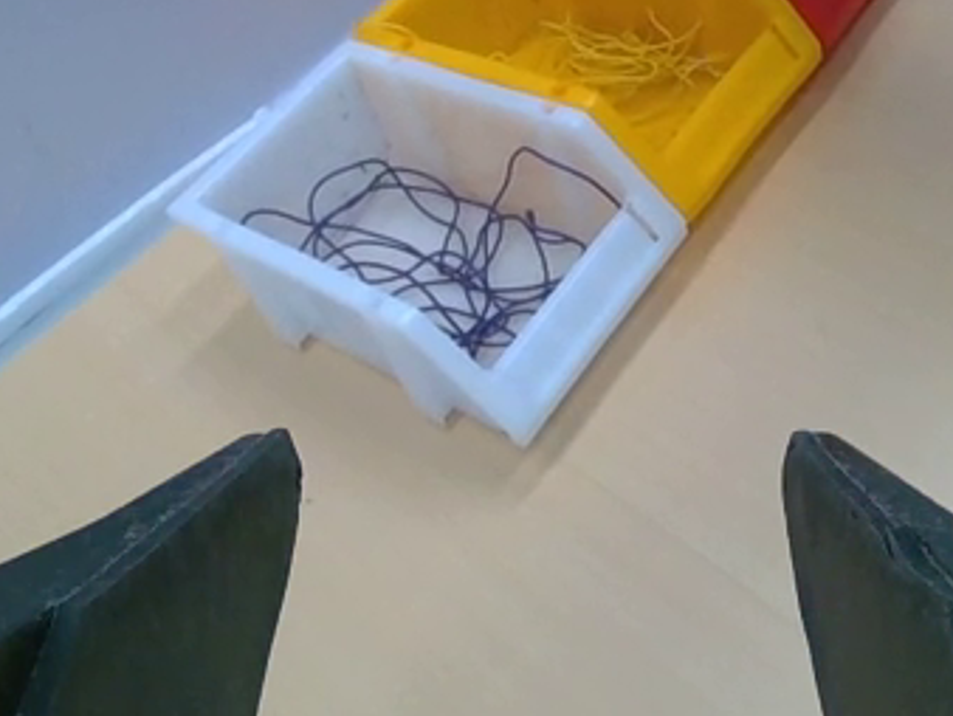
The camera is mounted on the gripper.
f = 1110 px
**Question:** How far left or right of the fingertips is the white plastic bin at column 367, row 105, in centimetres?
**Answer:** 9.3cm to the left

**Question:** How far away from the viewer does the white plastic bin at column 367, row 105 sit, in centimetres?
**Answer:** 52.1cm

